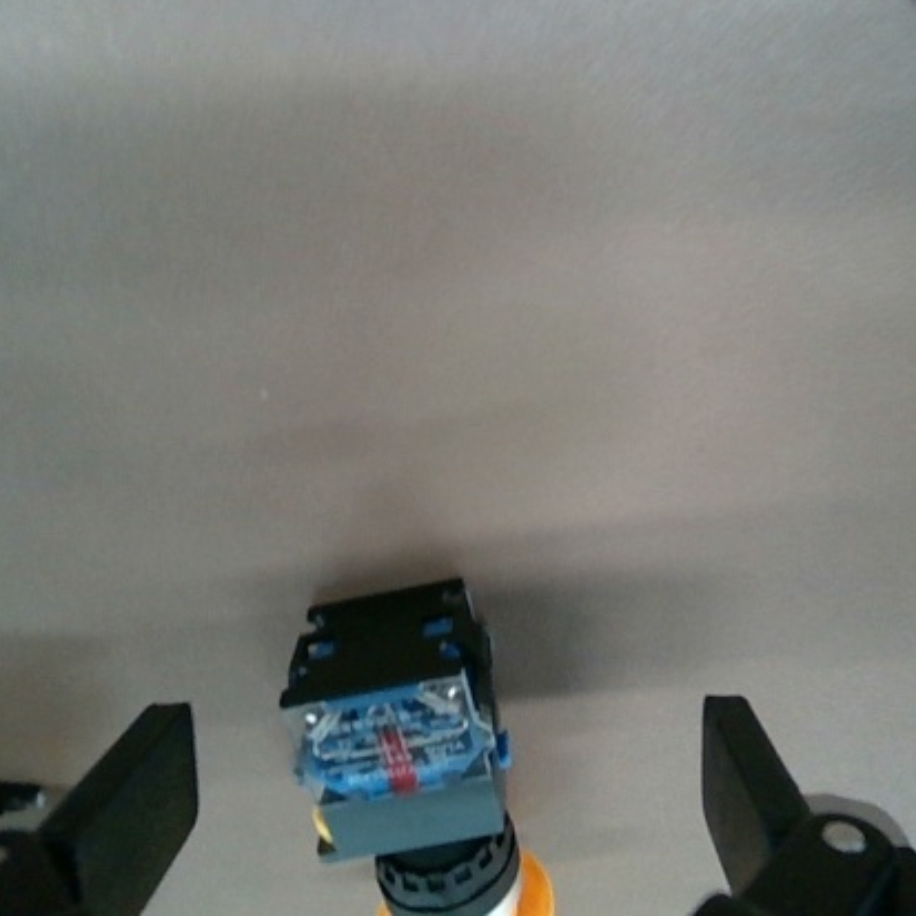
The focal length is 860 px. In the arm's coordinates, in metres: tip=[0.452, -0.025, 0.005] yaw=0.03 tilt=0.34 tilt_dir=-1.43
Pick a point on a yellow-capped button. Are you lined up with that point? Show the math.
Yellow-capped button: pixel (395, 730)
Going straight down, the gripper lands at: (454, 718)
Offset right in the picture ≈ -0.010 m
Offset up in the picture ≈ 0.007 m
Picture right, in the arm's axes = (cos(yaw), sin(yaw)) = (cos(0.03), sin(0.03)) = (1.000, 0.030)
Picture up, in the arm's axes = (-sin(yaw), cos(yaw)) = (-0.030, 1.000)
Move = offset right × picture right + offset up × picture up = -0.010 × (1.000, 0.030) + 0.007 × (-0.030, 1.000) = (-0.010, 0.007) m
Target = tip + move = (0.452, -0.025) + (-0.010, 0.007) = (0.442, -0.018) m
Distance to move = √((-0.010)² + 0.007²) = 0.012 m
Lined up (within 0.02 m)? 0.012 < 0.02, so yes
